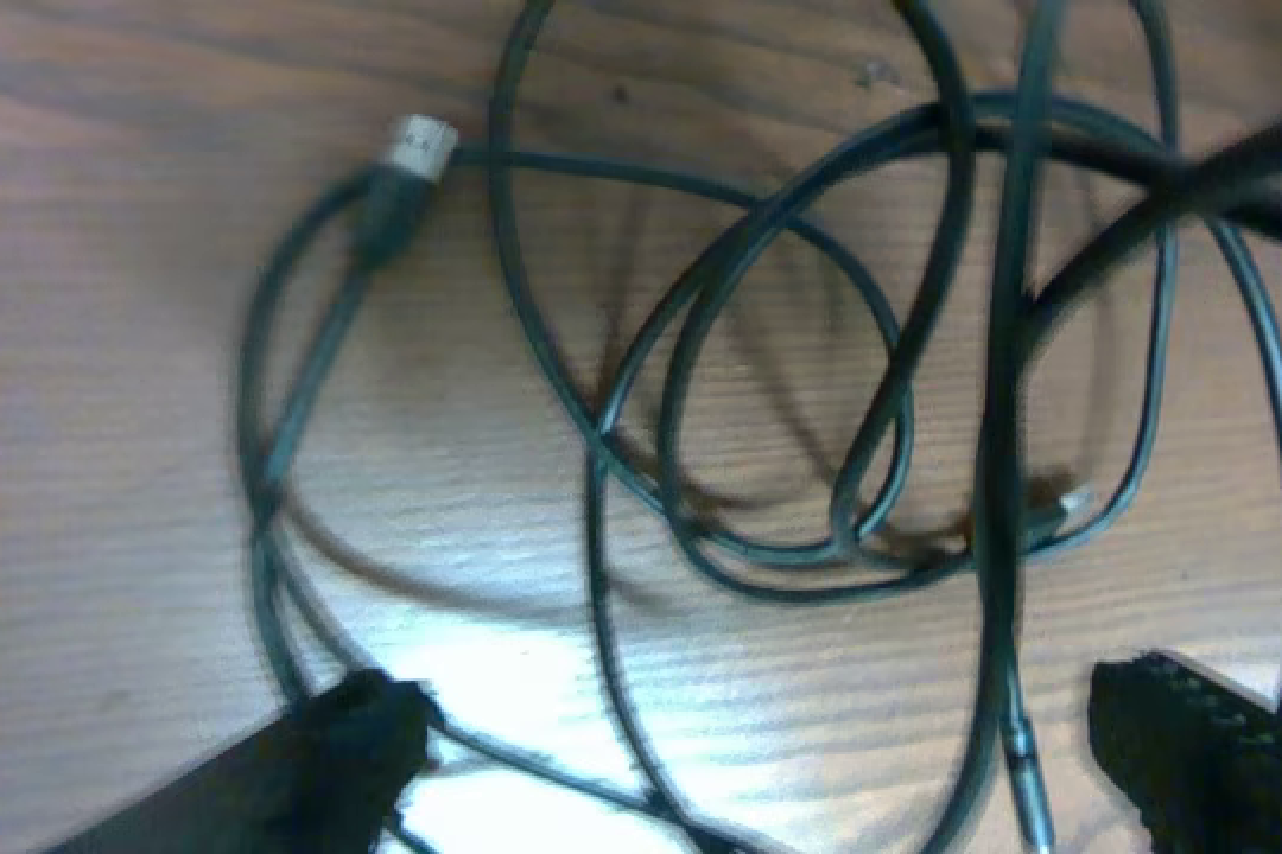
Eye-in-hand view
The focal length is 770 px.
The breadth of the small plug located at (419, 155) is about 1.3 cm.
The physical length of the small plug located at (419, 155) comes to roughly 3.7 cm.
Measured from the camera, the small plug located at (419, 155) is 17.3 cm away.
